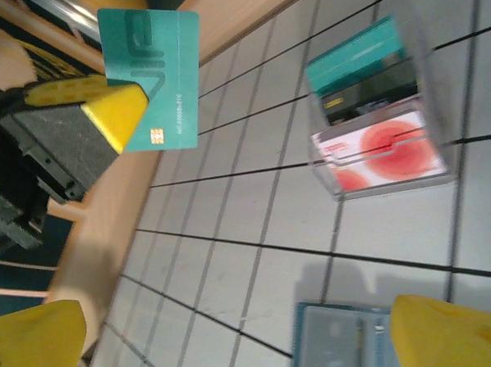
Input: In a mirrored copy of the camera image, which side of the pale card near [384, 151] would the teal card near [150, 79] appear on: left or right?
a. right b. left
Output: a
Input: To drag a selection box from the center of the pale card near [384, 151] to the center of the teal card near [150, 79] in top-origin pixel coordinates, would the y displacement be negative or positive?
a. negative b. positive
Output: a
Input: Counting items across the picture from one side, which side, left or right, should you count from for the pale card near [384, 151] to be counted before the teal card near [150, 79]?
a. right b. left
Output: a
